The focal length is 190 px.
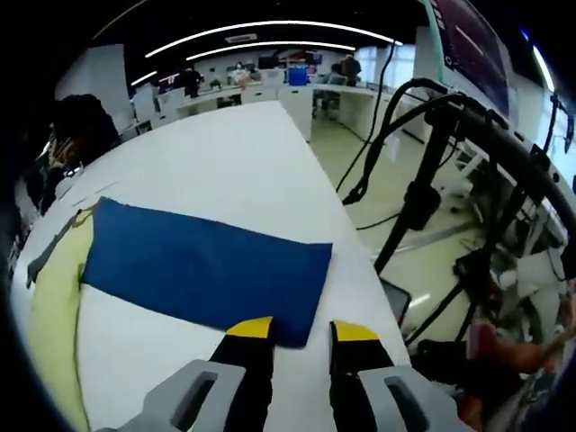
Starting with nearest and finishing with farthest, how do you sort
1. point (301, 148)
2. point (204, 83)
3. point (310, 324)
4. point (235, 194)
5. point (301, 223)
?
point (310, 324), point (301, 223), point (235, 194), point (301, 148), point (204, 83)

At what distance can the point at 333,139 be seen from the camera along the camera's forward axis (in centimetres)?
217.6

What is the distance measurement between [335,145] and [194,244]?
2205 millimetres

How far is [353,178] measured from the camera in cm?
158.0

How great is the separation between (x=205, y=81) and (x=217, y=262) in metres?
5.25

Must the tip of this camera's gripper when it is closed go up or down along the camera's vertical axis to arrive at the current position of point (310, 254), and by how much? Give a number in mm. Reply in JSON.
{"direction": "up", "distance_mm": 37}

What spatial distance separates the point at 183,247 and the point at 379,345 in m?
0.16

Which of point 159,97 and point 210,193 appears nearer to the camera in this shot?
point 210,193

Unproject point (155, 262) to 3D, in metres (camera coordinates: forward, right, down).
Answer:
(0.134, -0.127, 0.029)

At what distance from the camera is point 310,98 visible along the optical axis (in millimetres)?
1711

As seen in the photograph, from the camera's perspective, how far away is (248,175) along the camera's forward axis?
0.25 meters

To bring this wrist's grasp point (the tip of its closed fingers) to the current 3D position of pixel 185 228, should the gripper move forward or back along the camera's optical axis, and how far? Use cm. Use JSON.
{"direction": "forward", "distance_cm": 3.4}

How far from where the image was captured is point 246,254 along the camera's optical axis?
0.475 ft

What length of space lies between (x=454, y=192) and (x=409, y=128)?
6.008 feet

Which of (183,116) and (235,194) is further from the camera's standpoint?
(183,116)

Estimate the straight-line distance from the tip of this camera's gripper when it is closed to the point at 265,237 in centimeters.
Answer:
7.0

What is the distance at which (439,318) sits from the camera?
736mm

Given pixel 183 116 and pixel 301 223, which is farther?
pixel 183 116

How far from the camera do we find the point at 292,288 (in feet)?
0.41

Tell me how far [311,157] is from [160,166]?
1.000 ft

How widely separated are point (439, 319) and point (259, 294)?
42.78 inches

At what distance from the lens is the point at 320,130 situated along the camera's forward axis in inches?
94.35

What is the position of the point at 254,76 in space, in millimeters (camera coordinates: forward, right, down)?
(3505, -1071, -3791)

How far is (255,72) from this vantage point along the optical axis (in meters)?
3.41

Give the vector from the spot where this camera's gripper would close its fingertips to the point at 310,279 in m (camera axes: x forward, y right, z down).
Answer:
(0.003, -0.003, -0.021)

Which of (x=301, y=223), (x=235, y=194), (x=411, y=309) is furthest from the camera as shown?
(x=411, y=309)

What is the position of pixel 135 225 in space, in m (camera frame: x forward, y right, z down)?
(0.163, -0.189, -0.006)
